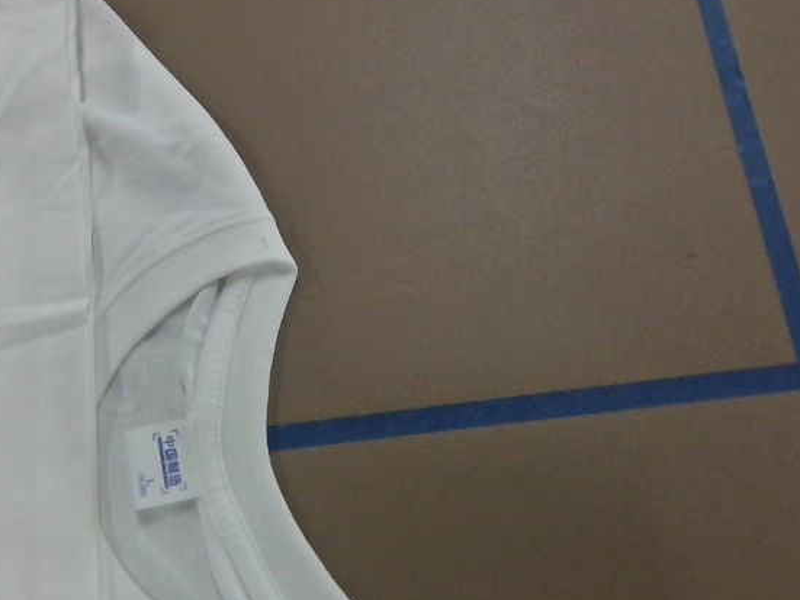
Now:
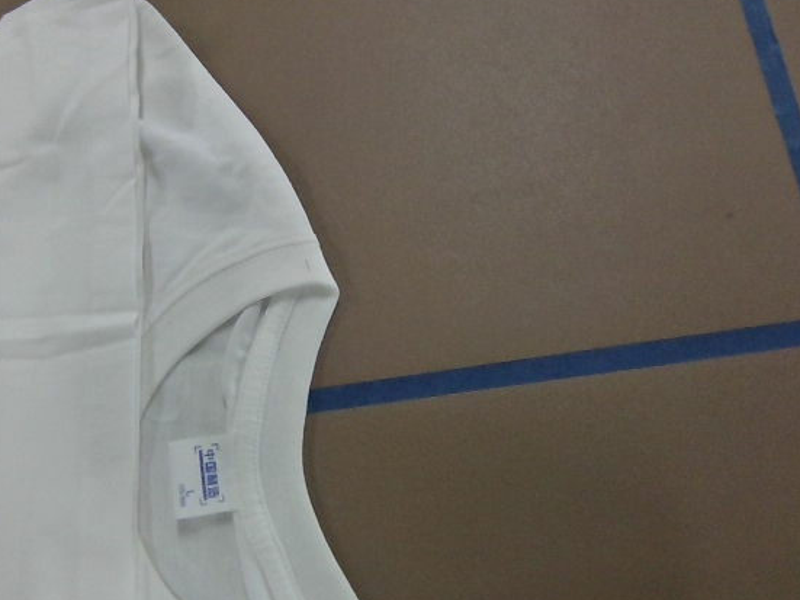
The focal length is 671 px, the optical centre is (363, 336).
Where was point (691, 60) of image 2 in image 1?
[655, 93]
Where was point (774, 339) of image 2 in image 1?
[732, 386]
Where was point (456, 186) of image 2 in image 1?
[411, 217]
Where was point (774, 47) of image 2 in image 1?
[739, 82]
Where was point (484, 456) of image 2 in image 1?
[432, 504]
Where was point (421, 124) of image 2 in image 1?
[377, 150]
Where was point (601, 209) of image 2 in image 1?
[560, 246]
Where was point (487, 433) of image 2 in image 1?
[436, 479]
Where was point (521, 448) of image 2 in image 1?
[471, 495]
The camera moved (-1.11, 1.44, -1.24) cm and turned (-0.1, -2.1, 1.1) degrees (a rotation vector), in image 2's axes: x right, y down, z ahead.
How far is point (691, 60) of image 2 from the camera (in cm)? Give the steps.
In image 1: (655, 93)
Lens distortion: small
Corrected for the turn = (655, 93) rotated by (0.1, 2.1, -1.1) degrees = (680, 82)
Disparity in y = 82 - 60 = 22 px
Pixels from centre = 82 - 336 = -254 px
Depth = (focal length * move down - pixels from centre * move ahead) / disparity = (671 * 1.44 - (-254) * (-1.24)) / 22 = (966.24 - 314.96) / 22 = 651.28 / 22 = 29.6 cm
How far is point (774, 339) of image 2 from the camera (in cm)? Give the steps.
In image 1: (732, 386)
Lens distortion: small
Corrected for the turn = (732, 386) rotated by (0.1, 2.1, -1.1) degrees = (766, 378)
Disparity in y = 378 - 339 = 39 px
Pixels from centre = 378 - 336 = 42 px
Depth = (focal length * move down - pixels from centre * move ahead) / disparity = (671 * 1.44 - 42 * (-1.24)) / 39 = (966.24 - (-52.08)) / 39 = 1018.32 / 39 = 26.1 cm
